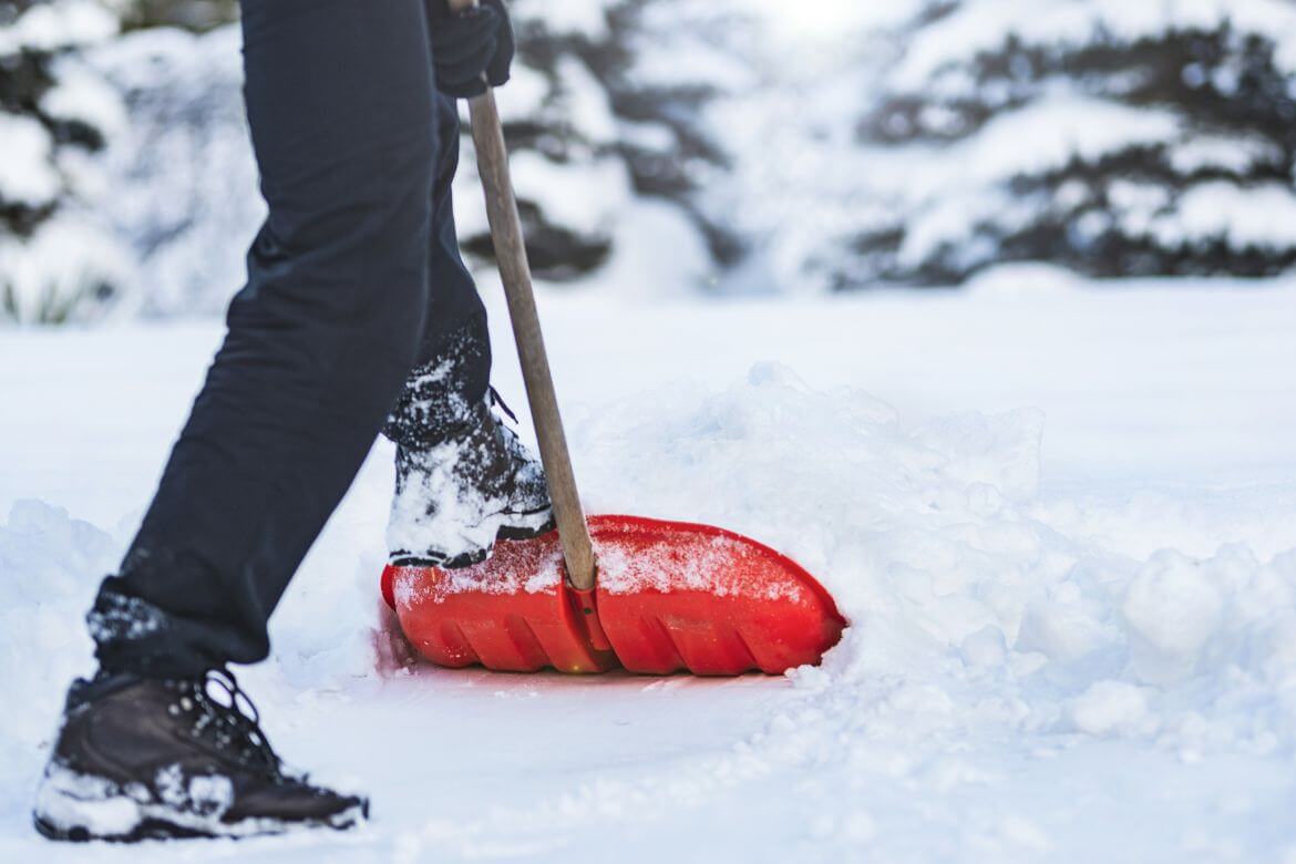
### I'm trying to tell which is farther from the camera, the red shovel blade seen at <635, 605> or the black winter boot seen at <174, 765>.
red shovel blade

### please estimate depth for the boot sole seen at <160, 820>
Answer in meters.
1.74

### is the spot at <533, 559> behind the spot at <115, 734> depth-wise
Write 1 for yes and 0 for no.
1

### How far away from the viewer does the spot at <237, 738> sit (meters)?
1.79

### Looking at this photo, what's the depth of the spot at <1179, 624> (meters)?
1.89

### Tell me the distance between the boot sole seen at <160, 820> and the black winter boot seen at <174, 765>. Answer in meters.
0.05

